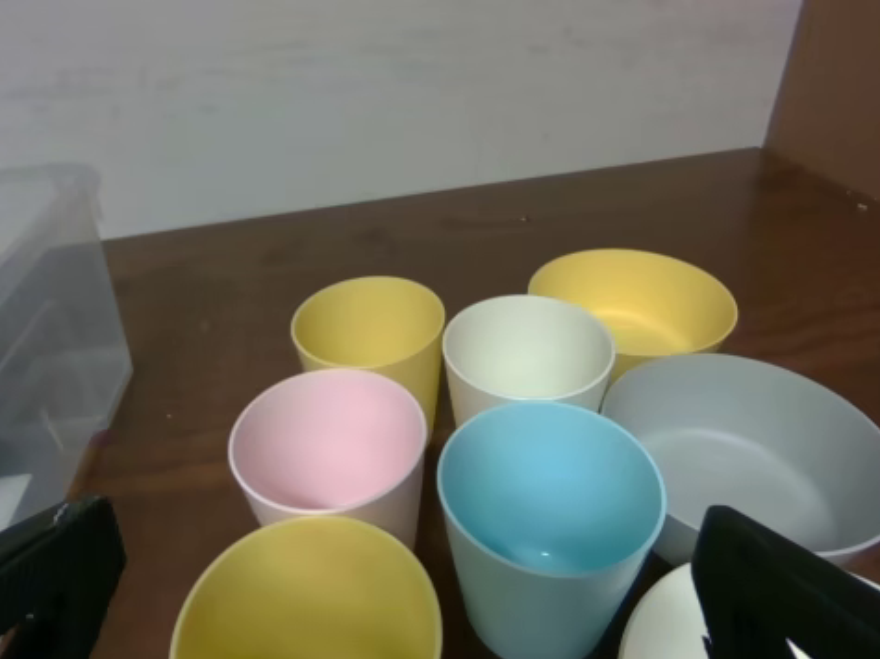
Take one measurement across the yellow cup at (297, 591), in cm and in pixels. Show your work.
True span ≈ 7.2 cm
Endpoints: (191, 591), (434, 591)
Span in pixels = 434 - 191 = 243 px
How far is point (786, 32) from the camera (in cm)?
61.3
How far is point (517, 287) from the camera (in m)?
0.466
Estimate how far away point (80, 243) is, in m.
0.336
